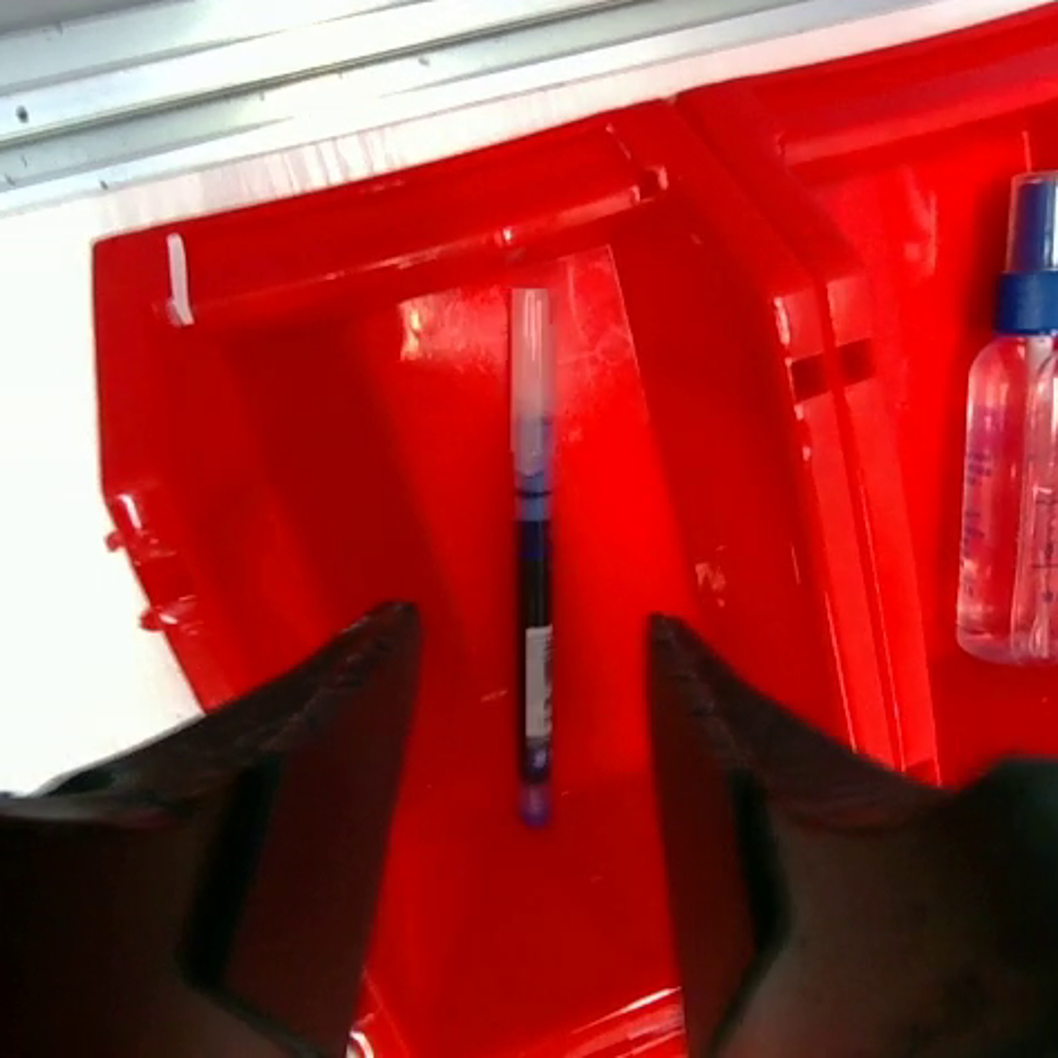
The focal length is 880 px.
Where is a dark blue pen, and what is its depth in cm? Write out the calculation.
Position in the image: (533, 589)
Edges: (532, 289), (532, 824)
Apparent size = 824 - 289 = 535 px
True size ≈ 14.2 cm
Depth = focal length × true size / apparent size = 880 × 14.2 / 535 = 23.4 cm
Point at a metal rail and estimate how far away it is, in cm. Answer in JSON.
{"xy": [294, 74], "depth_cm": 19.8}
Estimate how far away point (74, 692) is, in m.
0.213
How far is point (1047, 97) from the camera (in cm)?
18.9
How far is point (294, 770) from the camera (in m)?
0.087
